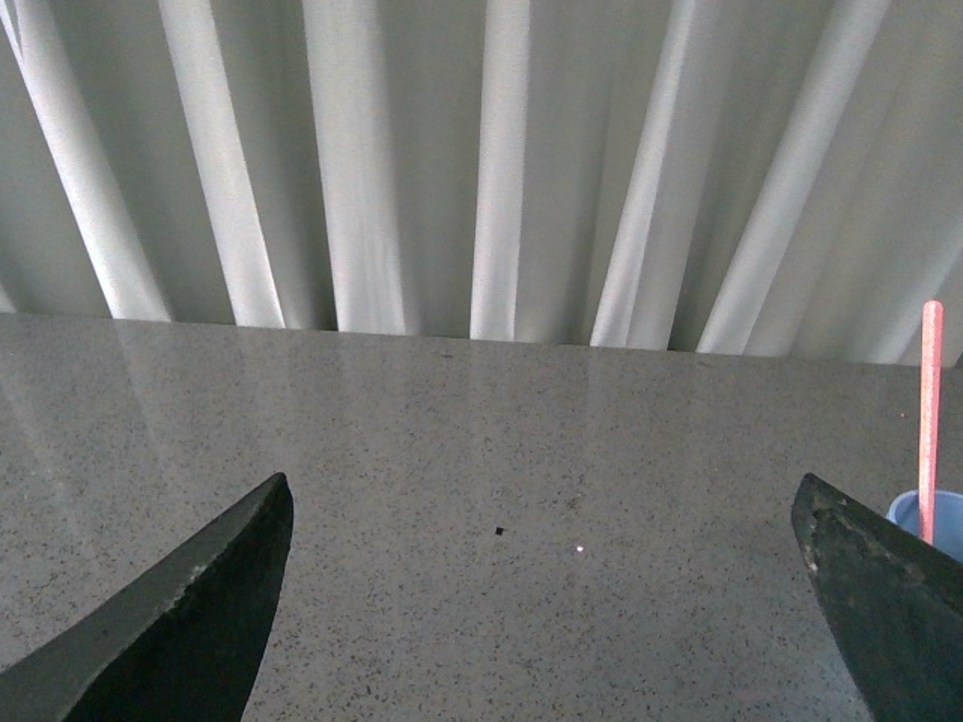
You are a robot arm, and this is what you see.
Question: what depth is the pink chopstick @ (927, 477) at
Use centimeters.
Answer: The depth of the pink chopstick @ (927, 477) is 30.2 centimetres.

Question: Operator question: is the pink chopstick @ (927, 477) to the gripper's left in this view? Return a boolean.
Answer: false

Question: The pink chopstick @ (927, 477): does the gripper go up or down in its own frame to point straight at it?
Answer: In the end effector's frame, pointing straight at the pink chopstick @ (927, 477) requires the gripper to move down.

